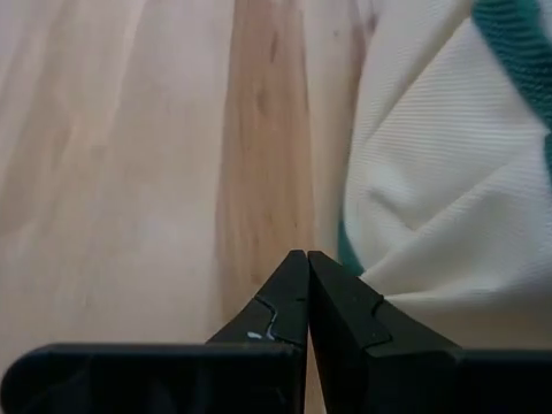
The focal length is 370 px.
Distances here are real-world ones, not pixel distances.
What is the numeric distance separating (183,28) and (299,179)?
0.095 metres

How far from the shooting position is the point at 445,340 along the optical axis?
0.200 ft

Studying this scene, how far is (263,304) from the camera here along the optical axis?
0.072m

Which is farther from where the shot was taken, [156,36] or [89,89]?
[156,36]

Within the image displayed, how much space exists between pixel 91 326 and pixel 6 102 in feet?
0.281

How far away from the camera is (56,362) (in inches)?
1.34

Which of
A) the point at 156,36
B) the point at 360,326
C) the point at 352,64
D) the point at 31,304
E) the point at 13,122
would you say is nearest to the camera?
the point at 360,326

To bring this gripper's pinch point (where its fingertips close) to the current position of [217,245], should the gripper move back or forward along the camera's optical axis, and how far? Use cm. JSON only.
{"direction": "forward", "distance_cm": 3.0}

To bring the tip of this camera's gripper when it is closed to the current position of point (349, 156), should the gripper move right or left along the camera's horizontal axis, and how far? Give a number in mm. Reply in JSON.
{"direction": "right", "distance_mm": 28}

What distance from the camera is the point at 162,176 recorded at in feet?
0.469

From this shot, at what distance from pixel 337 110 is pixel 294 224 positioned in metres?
0.078

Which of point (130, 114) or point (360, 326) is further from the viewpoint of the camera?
point (130, 114)

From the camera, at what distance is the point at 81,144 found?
0.443 feet

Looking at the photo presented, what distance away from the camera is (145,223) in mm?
132

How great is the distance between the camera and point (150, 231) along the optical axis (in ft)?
0.430

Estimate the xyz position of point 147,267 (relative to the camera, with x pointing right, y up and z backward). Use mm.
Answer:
(-44, -21, -126)

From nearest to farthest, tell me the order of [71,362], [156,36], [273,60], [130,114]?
1. [71,362]
2. [130,114]
3. [156,36]
4. [273,60]

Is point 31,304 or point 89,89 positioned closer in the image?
point 31,304

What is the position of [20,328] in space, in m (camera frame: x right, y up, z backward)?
(-0.073, -0.034, -0.103)

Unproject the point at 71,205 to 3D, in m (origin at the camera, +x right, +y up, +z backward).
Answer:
(-0.069, 0.001, -0.124)

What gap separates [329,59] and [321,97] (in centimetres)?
3.4

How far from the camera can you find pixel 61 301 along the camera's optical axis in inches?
4.35

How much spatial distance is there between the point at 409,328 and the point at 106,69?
5.96 inches

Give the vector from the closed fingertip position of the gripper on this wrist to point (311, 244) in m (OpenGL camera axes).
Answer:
(0.006, 0.004, -0.047)

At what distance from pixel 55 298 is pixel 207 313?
1.84 inches

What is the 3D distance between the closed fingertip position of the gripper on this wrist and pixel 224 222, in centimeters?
4.8

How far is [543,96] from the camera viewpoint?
0.254ft
